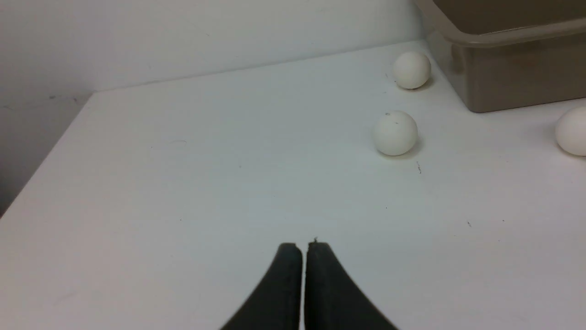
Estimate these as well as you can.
To fit around the small cream-white table tennis ball seen at 395,127, the fingers should spread 3.8 cm.
The distance from the camera to the small cream-white table tennis ball seen at 395,127 is 35.6 cm.
